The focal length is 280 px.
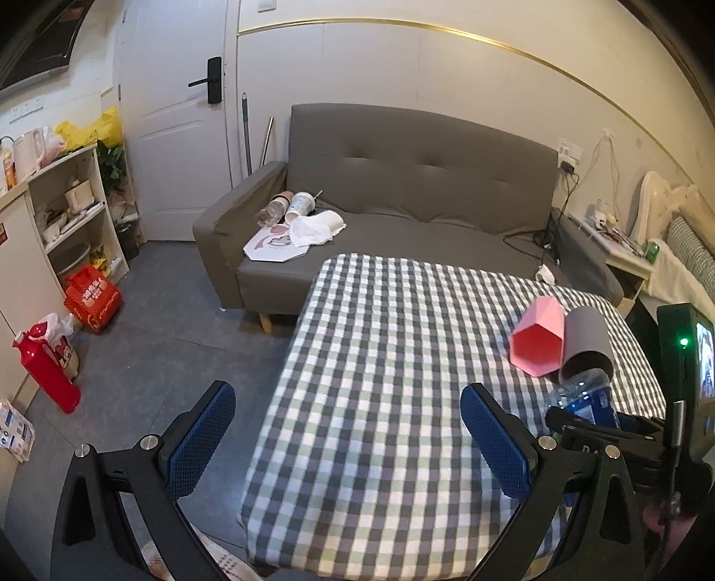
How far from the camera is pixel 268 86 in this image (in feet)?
2.900

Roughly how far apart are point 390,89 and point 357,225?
0.620 meters

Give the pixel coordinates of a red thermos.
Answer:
[45, 371]

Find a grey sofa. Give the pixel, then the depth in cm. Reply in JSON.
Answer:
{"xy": [416, 179], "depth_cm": 97.5}

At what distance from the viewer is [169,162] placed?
114.8 cm

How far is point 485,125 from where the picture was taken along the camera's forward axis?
875 mm

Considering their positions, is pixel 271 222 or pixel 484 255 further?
pixel 271 222

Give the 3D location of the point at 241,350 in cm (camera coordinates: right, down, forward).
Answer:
(-36.7, 15.3, 89.7)

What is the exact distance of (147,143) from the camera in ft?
3.481

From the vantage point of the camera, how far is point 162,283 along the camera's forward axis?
1.174m

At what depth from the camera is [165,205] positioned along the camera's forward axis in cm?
132.5

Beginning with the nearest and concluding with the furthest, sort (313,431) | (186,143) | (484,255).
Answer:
1. (313,431)
2. (484,255)
3. (186,143)

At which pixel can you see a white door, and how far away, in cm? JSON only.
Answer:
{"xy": [174, 121], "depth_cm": 98.5}

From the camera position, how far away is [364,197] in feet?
3.404

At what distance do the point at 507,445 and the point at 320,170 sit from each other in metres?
1.123

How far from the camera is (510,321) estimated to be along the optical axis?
12.50 inches

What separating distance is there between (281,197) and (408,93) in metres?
0.685

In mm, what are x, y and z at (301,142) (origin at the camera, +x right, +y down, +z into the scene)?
(-188, -664, 961)

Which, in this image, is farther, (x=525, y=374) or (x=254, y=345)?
(x=254, y=345)

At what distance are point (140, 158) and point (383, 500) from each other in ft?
6.237

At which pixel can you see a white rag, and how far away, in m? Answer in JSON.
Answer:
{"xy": [309, 230], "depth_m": 0.849}
